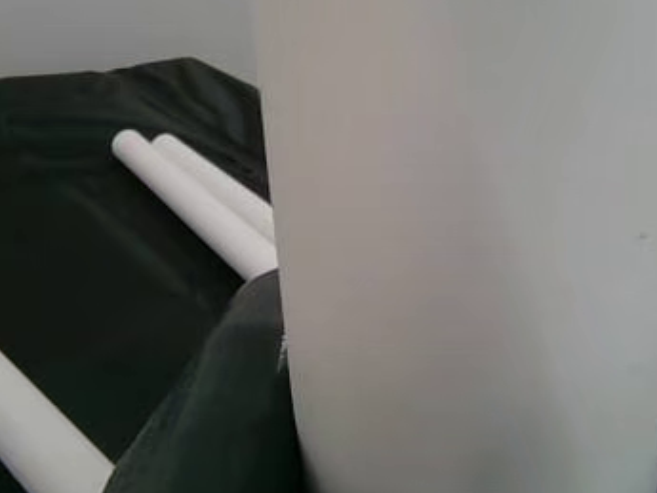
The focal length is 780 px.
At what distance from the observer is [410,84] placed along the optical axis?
5.2 centimetres

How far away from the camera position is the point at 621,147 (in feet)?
0.17

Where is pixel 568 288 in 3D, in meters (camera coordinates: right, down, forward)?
(0.017, 0.003, 0.053)

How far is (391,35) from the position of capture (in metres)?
0.05

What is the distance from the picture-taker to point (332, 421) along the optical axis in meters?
0.06

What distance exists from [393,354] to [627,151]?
0.071 ft

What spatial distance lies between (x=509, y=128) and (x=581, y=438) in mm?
23

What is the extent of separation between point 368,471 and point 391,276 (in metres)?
0.02

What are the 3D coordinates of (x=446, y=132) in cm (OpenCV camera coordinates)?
(0.8, -0.8, 5.2)

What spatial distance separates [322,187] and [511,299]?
0.051ft

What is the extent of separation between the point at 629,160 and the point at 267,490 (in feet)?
0.12

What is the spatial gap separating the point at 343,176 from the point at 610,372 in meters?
0.02

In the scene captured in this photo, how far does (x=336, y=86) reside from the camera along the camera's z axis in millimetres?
54

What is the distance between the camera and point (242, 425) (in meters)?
0.06

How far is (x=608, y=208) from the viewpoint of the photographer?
0.171 feet

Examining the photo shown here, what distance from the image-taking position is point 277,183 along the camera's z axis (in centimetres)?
6.1

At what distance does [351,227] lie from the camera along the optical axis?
55 millimetres

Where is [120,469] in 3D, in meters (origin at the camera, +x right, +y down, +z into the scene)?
(-0.016, 0.018, 0.064)
